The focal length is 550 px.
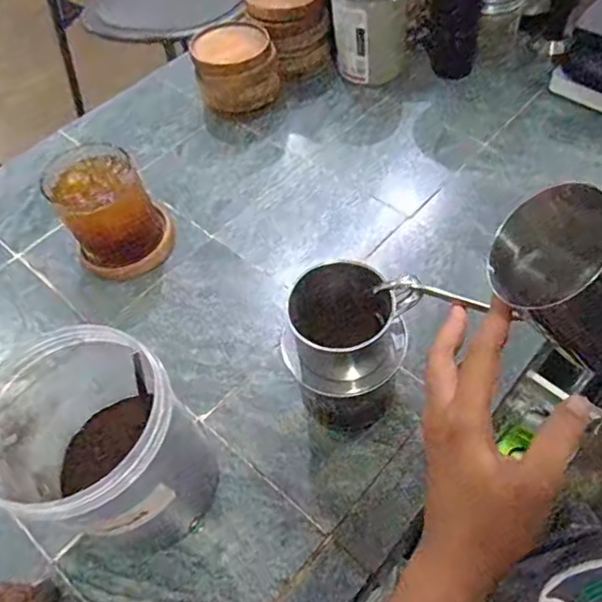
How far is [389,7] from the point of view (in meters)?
0.66

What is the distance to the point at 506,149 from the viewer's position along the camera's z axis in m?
0.63

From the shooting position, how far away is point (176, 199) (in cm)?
64.2

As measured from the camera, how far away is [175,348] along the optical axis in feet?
1.74

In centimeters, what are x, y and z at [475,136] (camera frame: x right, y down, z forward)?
(20.8, -19.5, 64.9)

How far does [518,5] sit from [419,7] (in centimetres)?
12.7

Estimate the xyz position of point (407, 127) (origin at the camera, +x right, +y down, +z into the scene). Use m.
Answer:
(0.130, -0.211, 0.669)

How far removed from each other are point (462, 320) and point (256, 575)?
24.5 centimetres

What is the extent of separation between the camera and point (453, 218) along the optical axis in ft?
1.91

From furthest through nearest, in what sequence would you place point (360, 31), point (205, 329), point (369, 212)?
point (360, 31)
point (369, 212)
point (205, 329)

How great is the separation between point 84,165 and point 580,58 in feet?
1.84

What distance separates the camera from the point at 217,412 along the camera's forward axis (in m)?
0.49

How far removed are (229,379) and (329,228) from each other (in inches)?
7.67

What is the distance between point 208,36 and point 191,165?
0.15 meters

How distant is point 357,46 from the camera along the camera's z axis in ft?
2.22

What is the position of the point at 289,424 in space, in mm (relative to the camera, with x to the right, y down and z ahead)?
(-9, 106, 473)

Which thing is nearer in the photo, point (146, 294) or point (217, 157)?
point (146, 294)

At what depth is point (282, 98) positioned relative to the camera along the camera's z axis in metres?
0.72

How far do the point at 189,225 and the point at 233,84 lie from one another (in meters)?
0.19

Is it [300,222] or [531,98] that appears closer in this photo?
[300,222]

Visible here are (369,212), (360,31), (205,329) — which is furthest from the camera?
(360,31)

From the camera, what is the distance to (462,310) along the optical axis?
34.5cm

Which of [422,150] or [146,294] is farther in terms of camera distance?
[422,150]
